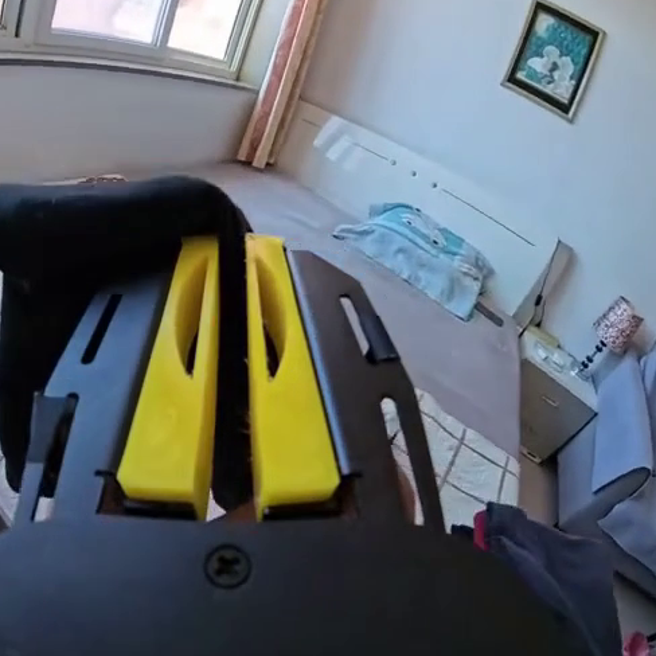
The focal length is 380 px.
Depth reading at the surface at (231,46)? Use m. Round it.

1.9 meters

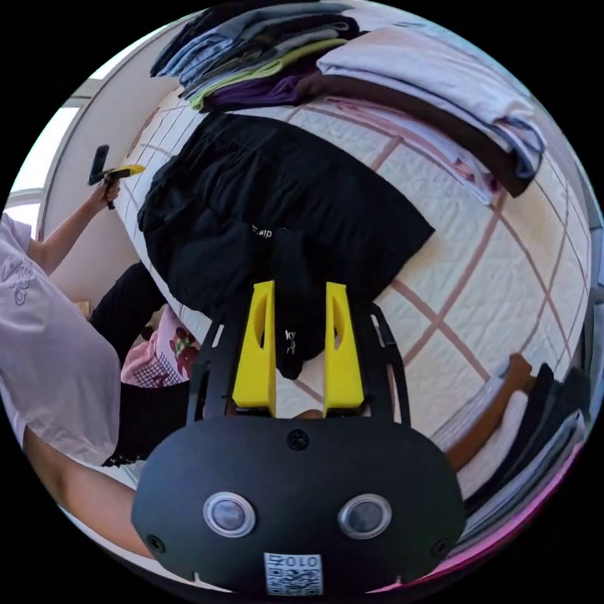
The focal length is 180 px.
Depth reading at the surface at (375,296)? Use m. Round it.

0.2 meters

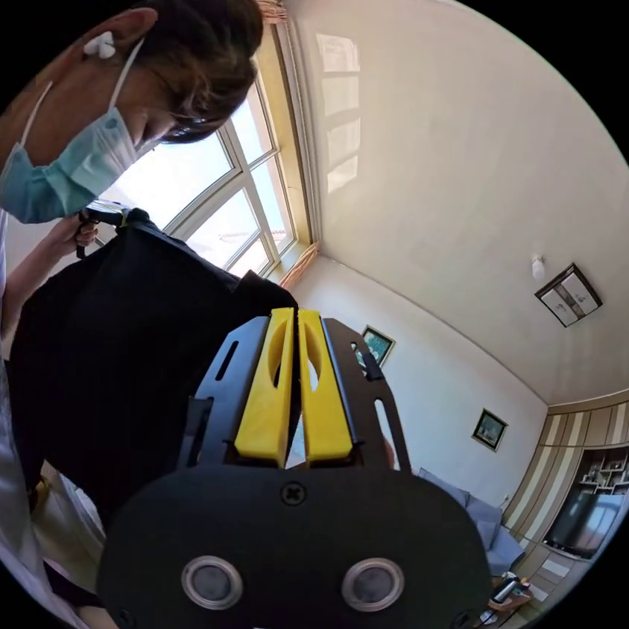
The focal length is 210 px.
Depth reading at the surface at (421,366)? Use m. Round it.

2.7 meters

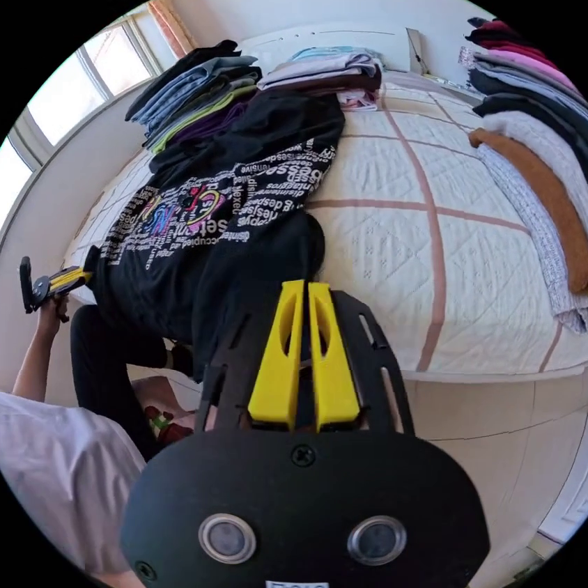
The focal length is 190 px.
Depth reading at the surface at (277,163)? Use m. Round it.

0.2 meters

